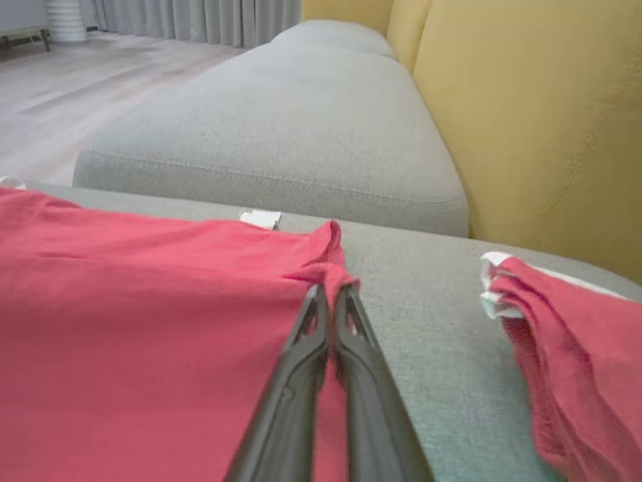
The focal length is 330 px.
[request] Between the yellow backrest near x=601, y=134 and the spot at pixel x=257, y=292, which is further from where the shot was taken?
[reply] yellow backrest near x=601, y=134
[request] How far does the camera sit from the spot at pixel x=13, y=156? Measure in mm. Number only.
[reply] 1087
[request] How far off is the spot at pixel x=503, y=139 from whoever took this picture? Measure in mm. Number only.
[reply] 470
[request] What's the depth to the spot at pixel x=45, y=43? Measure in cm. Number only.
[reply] 234.3
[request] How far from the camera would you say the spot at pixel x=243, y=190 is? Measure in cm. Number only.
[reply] 41.1
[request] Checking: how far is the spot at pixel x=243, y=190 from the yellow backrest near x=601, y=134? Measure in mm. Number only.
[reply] 390
